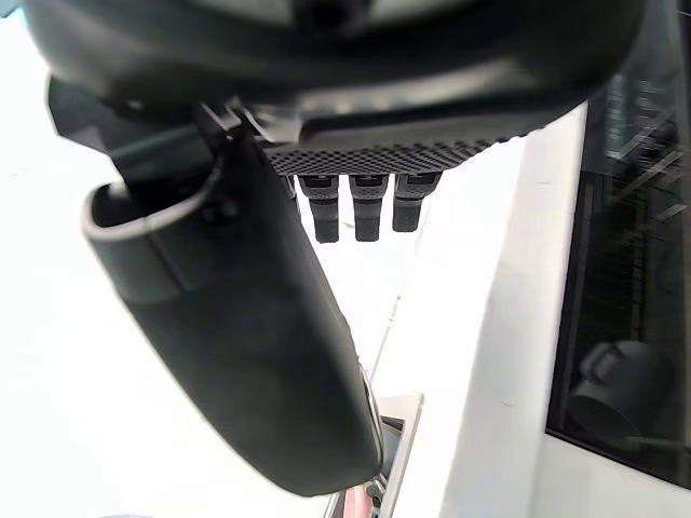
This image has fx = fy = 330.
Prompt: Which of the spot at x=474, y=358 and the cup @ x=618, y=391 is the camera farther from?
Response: cup @ x=618, y=391

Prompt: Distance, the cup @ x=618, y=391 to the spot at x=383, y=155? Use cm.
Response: 21.9

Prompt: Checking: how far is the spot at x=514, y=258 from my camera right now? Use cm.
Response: 18.2

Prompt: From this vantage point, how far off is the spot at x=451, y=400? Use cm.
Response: 15.8

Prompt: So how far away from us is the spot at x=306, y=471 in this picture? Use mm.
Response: 78

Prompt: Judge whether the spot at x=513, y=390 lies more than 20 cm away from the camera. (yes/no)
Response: no

